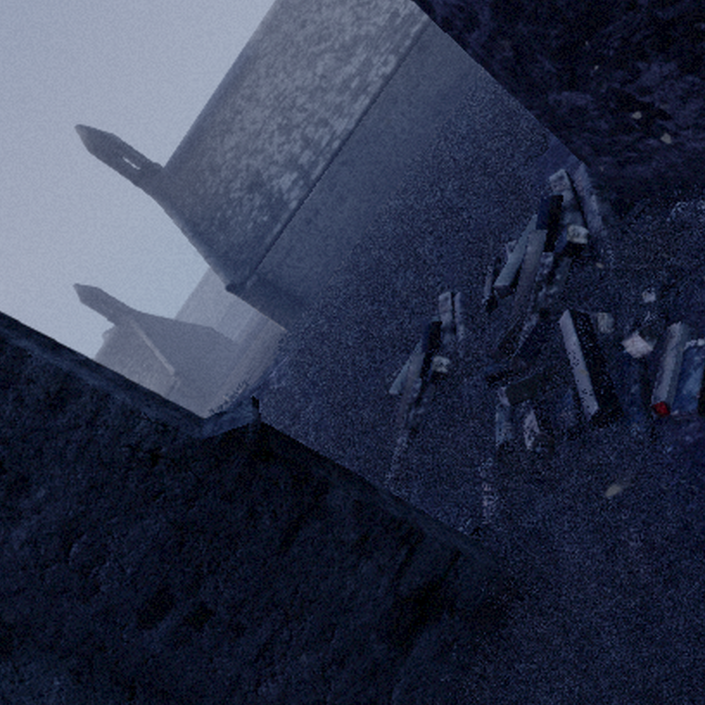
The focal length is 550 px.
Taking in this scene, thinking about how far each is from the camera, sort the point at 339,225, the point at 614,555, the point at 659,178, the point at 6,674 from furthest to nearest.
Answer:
1. the point at 339,225
2. the point at 659,178
3. the point at 614,555
4. the point at 6,674

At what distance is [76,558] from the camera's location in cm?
259

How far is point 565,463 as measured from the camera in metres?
3.56

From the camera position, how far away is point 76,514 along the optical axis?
2.58 m

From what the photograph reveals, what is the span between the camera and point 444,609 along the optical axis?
303 cm

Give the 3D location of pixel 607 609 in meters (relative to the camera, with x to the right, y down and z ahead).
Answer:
(1.24, 1.24, 2.55)

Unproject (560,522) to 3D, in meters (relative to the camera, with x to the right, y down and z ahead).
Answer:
(1.27, 1.03, 3.24)

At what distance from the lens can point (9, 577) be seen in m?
2.54

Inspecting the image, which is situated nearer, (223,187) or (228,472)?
(228,472)

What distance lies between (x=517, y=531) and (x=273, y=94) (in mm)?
25957

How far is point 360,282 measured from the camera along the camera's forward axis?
13.4m

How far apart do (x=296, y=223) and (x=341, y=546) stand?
21958mm

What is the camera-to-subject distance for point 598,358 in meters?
3.92

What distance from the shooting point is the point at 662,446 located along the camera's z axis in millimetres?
3214

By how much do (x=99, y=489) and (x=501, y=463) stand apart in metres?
2.52

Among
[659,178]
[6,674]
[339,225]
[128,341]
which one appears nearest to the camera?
[6,674]

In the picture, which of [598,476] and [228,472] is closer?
[228,472]

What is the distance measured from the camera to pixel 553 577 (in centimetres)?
295

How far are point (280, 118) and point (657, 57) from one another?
24.1 metres

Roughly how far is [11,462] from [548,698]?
2.64 meters

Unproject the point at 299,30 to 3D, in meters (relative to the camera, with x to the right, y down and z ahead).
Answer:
(-2.28, -14.79, 25.74)

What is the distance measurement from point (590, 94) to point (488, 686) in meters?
3.95

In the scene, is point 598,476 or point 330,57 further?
point 330,57
